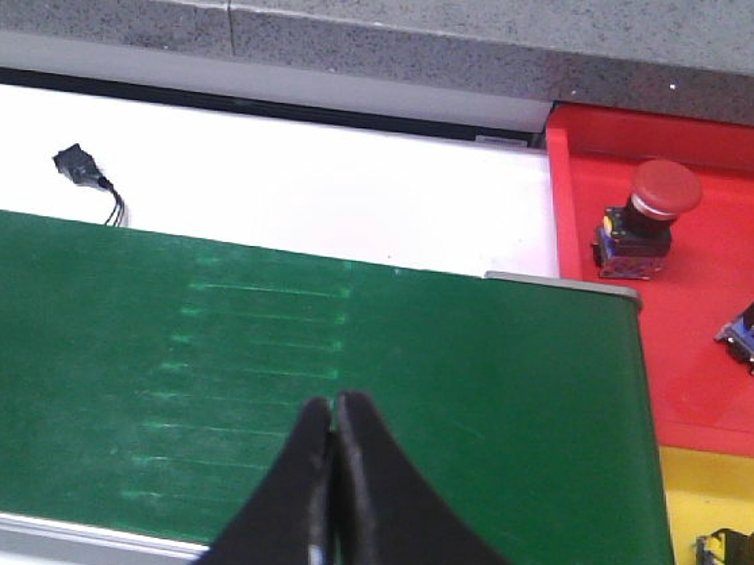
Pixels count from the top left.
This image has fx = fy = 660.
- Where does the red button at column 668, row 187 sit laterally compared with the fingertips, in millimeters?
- It's 182 millimeters right.
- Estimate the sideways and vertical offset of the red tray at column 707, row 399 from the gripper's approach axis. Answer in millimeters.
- Shift 205 millimeters right and 126 millimeters down.
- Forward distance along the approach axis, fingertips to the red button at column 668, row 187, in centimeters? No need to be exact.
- The red button at column 668, row 187: 25 centimeters.
